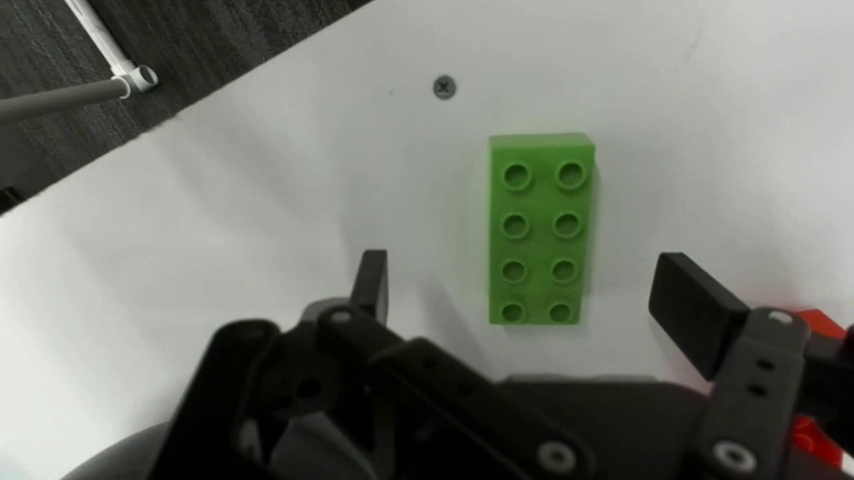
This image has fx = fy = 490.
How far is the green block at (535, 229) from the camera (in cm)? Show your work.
True size ≈ 3.4 cm
Endpoints: (489, 229), (592, 229)
Size in the image = 592 − 489 = 103 px
Depth = focal length × true size / size in the image = 490 × 3.4 / 103 = 16.2 cm
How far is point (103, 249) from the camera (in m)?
0.202
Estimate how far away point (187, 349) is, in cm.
21.6
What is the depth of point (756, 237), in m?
0.173
